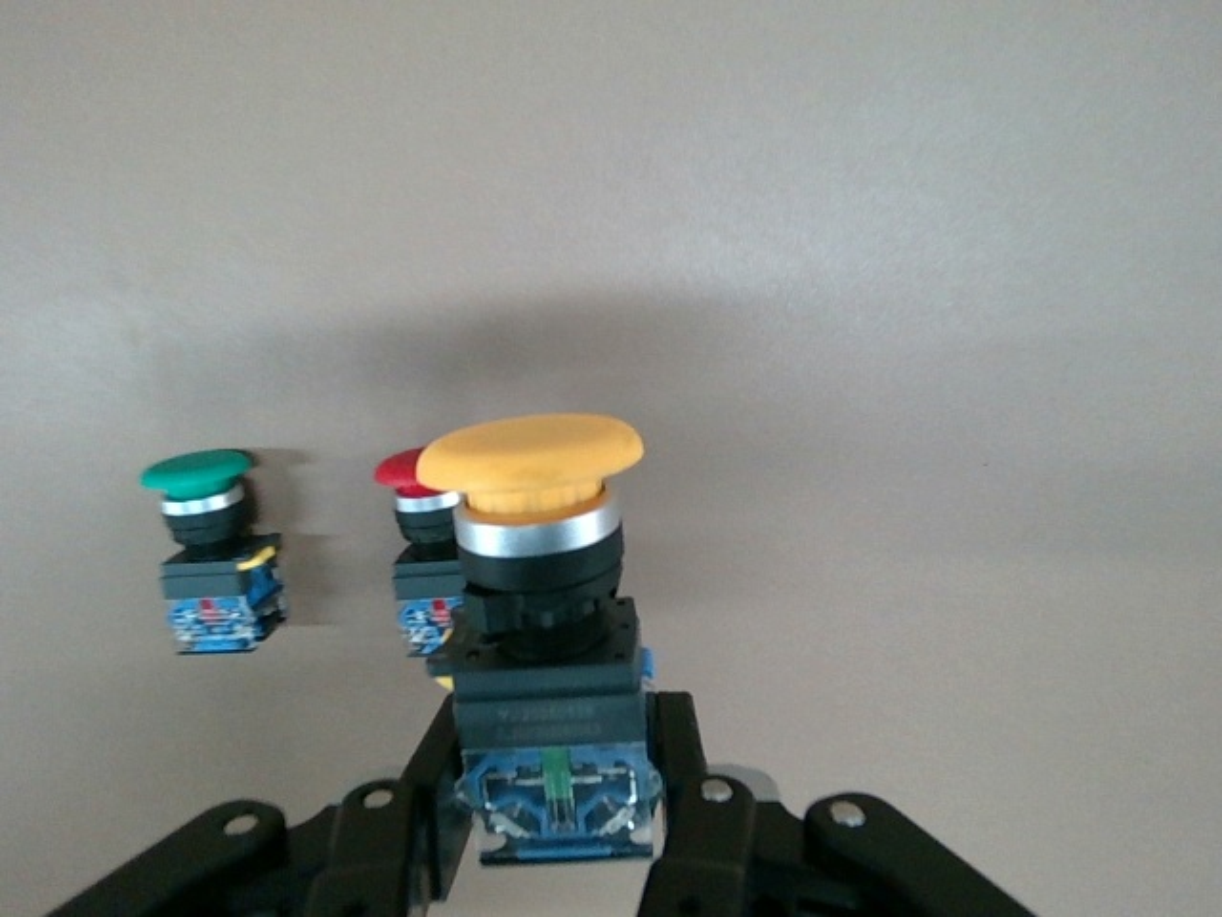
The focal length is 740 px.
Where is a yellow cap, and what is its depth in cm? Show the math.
Pixel: (537, 467)
Endpoints: (422, 481), (642, 455)
Apparent size = √((642 - 422)² + (481 - 455)²) = 222 px
Physical size ≈ 3.8 cm
Distance = focal length × physical size / apparent size = 740 × 3.8 / 222 = 12.7 cm
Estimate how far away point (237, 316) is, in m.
0.294
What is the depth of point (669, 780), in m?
0.124
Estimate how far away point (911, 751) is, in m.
0.313
